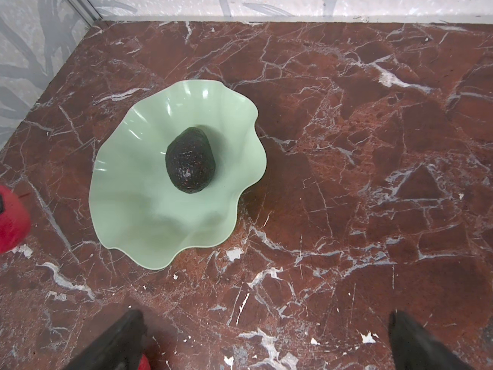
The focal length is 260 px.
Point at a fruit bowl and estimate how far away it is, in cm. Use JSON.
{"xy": [149, 219], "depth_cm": 33.2}
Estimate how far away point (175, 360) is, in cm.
27.4
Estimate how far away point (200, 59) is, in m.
0.461
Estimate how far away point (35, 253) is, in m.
0.381
